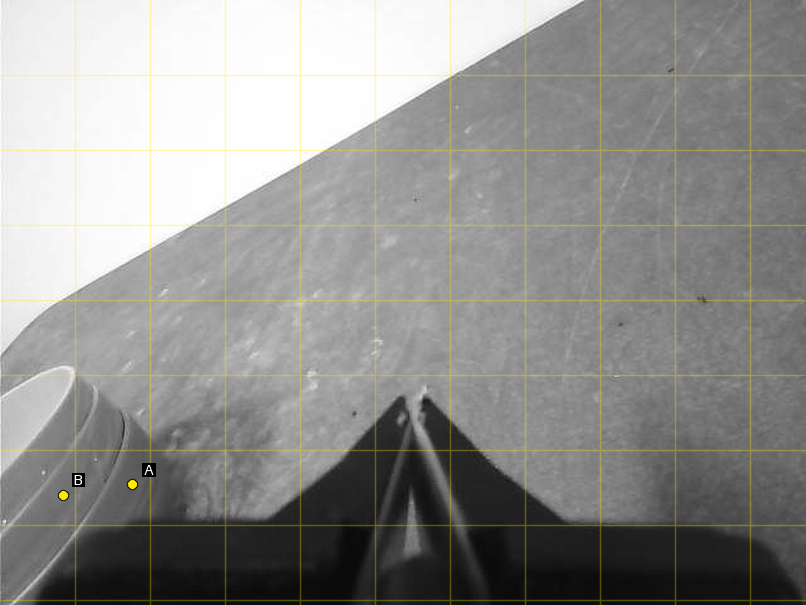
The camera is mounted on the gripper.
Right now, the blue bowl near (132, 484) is 22.0 cm from the gripper tips.
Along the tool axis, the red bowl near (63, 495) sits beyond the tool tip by 9.3 cm.
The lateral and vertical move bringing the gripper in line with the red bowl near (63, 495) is 15.7 cm left and 10.2 cm down.
